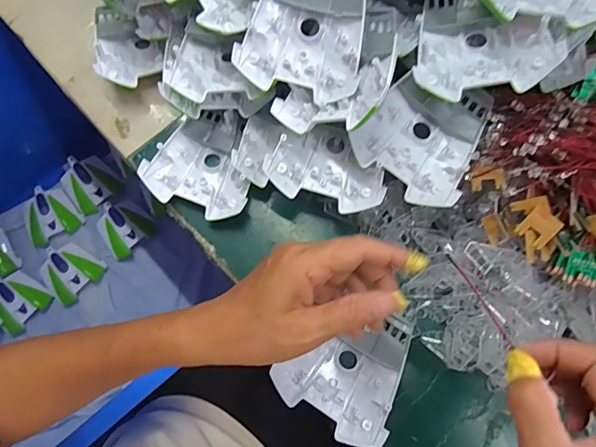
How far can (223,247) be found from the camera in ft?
1.321

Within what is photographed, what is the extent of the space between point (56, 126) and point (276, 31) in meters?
0.598

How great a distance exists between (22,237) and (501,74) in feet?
2.611

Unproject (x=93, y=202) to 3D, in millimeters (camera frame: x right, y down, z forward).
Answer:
(-375, -38, 781)

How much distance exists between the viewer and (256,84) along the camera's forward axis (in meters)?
0.354

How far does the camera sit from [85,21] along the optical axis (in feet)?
1.501

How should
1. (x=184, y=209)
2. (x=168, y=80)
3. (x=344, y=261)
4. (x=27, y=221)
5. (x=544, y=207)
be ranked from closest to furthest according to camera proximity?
(x=344, y=261), (x=544, y=207), (x=168, y=80), (x=184, y=209), (x=27, y=221)

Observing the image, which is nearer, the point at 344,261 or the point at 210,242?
the point at 344,261

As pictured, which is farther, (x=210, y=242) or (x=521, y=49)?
(x=210, y=242)

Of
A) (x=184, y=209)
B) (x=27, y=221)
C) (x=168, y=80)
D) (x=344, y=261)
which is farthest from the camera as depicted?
(x=27, y=221)

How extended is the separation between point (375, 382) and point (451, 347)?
0.070 m

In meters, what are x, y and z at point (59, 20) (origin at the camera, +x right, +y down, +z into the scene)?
(-0.258, -0.219, 0.458)

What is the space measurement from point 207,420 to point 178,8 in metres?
0.419

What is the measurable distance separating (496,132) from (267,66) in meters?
0.191

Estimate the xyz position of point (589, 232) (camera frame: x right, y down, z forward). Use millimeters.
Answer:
(226, 7, 340)

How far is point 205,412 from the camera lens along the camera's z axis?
18.51 inches

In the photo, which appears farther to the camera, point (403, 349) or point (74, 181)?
point (74, 181)

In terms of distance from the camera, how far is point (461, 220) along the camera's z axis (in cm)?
38.2

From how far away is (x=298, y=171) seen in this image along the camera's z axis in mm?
376

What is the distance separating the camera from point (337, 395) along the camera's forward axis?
362 millimetres

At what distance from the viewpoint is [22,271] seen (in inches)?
30.11

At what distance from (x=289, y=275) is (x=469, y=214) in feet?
0.666

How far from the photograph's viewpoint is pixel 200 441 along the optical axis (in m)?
0.429
